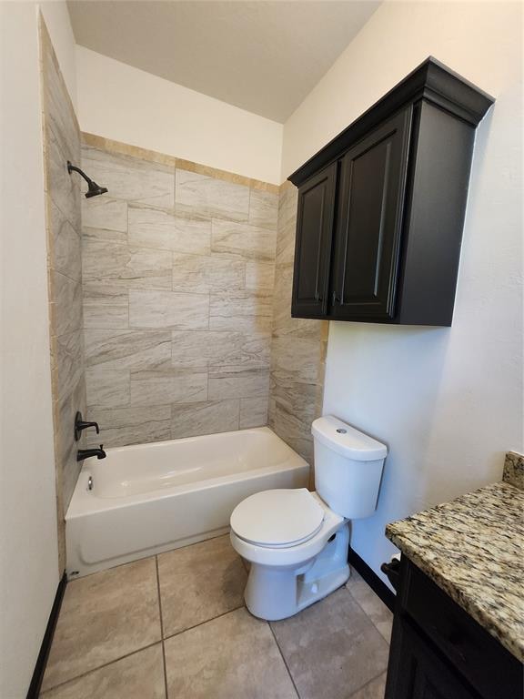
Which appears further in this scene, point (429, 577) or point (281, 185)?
point (281, 185)

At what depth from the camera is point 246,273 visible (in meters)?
2.23

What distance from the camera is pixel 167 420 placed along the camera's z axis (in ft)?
7.04

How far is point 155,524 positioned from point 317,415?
3.63ft

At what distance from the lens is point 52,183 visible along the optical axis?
1.17m

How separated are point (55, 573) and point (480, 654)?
1.54 metres

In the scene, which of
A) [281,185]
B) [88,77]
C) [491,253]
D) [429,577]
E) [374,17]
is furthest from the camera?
[281,185]

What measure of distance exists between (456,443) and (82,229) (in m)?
2.25

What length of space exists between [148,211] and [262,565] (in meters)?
2.09

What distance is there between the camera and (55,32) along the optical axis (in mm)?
1260

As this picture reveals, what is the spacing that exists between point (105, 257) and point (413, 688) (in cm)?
224

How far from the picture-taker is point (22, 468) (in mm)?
884

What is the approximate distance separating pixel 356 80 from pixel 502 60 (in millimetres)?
822

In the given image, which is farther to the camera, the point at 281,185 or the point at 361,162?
the point at 281,185

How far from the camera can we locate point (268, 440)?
2.29m

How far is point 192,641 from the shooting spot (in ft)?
3.77

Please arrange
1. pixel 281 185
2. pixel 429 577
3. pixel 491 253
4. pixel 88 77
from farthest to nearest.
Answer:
pixel 281 185 > pixel 88 77 > pixel 491 253 > pixel 429 577

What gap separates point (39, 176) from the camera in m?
1.04

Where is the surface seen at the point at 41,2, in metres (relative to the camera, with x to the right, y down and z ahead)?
(-0.83, -1.30, 1.06)

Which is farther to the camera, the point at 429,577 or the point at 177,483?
the point at 177,483

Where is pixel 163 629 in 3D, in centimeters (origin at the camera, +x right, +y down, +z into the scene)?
(-41, 117, 119)

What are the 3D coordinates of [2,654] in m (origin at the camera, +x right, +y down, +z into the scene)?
(-0.69, 0.81, 0.75)

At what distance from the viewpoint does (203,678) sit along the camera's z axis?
1.03 m
